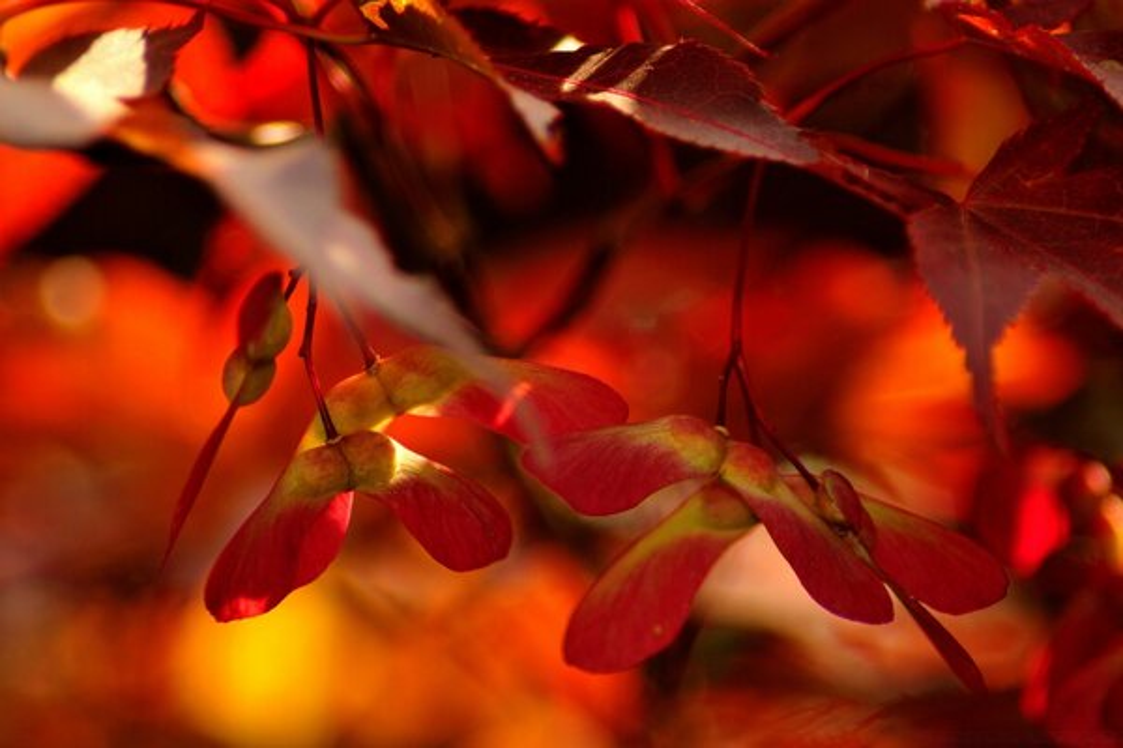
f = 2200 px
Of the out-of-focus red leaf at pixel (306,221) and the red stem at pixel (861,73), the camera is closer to the out-of-focus red leaf.
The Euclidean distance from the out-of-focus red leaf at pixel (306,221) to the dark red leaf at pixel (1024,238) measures 5.6cm.
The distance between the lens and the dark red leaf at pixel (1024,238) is 15.7cm.
